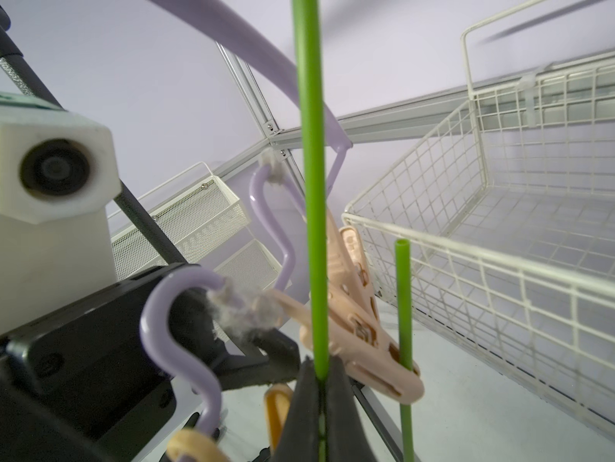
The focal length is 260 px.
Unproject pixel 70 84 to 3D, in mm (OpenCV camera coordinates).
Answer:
(-402, -231, 454)

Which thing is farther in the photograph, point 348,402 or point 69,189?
point 69,189

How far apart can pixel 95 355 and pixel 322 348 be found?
0.096 metres

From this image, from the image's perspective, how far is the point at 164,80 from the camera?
0.512m

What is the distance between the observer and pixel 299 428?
0.212 feet

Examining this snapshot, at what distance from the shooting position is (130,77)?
1.602 feet

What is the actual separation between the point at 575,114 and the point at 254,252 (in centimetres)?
58.3

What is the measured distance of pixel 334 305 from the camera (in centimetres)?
10.6

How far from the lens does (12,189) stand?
0.083m

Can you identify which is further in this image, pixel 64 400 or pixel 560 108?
pixel 560 108

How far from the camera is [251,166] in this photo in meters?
0.622

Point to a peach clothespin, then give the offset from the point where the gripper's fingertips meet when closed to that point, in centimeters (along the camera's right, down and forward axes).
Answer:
(358, 320), offset (1.6, -1.5, 1.0)

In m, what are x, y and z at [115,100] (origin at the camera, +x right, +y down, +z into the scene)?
(-0.349, -0.223, 0.485)

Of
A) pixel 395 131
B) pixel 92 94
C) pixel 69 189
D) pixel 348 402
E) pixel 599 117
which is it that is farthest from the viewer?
pixel 92 94

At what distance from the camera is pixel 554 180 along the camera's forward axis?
0.680 ft

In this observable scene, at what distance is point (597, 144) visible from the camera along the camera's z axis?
0.169 meters

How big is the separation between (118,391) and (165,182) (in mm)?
489

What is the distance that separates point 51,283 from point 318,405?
0.115 m
